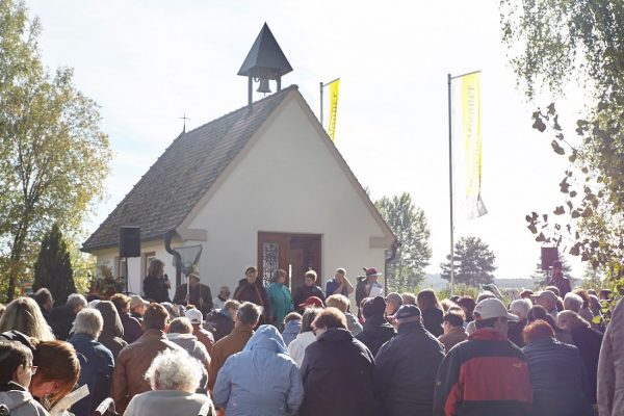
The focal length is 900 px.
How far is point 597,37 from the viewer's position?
18.6m

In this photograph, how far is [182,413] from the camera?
16.9 ft

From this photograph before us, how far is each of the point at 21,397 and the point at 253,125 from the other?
19755 mm

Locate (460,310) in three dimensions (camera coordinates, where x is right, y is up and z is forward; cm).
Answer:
(165, -114, 998)

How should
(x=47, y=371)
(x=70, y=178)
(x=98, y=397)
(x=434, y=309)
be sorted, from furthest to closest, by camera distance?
(x=70, y=178) → (x=434, y=309) → (x=98, y=397) → (x=47, y=371)

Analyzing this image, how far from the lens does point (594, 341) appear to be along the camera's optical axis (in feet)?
30.2

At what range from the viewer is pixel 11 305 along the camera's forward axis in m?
7.12

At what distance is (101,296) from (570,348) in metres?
13.6

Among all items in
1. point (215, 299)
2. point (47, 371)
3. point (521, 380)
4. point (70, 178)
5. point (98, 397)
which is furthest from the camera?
point (70, 178)

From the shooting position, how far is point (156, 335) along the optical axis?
322 inches

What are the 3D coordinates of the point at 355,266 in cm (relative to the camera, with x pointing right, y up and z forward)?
(114, -156, 2380)

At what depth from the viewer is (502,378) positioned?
6.84 m

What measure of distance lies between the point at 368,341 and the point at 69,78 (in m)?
32.6

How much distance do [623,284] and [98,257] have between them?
2732 cm

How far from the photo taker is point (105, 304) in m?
9.21

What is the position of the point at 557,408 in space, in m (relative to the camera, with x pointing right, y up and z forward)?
(2.16, -1.76, 7.89)

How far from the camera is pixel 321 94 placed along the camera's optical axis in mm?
29047

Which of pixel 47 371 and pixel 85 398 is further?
pixel 85 398

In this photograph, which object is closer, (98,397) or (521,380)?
(521,380)

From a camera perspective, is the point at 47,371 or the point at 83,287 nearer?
the point at 47,371

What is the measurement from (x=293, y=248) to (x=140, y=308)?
11686 millimetres

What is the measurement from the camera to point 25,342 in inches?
193

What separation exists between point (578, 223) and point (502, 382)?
139cm
